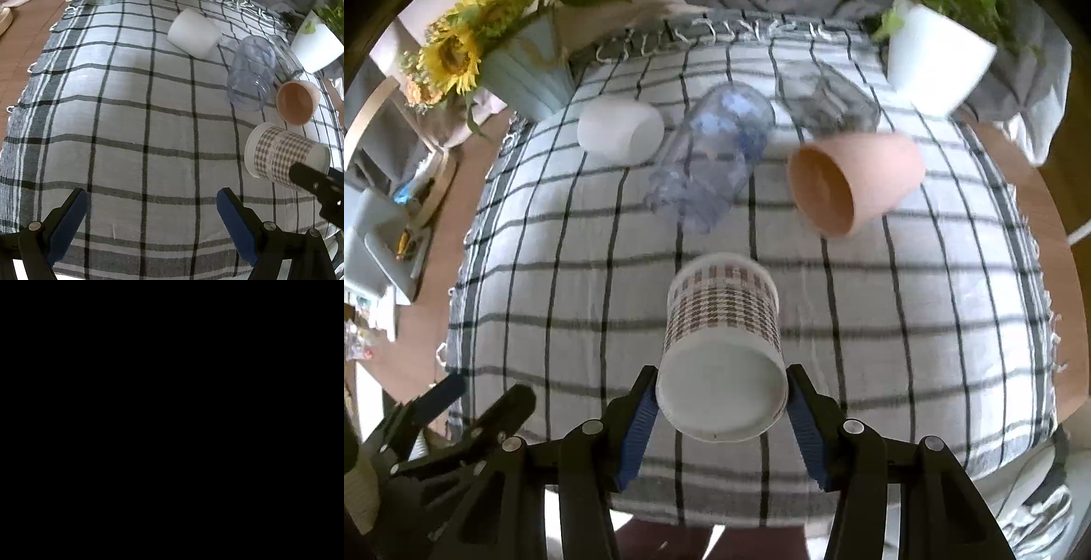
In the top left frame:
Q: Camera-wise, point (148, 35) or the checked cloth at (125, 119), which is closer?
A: the checked cloth at (125, 119)
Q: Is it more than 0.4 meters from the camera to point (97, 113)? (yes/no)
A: no
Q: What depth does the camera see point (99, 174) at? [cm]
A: approximately 17.7 centimeters
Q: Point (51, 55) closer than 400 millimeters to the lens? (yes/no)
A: yes
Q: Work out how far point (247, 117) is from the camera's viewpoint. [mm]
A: approximately 249 millimeters
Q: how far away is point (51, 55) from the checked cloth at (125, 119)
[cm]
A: approximately 17.3 centimeters
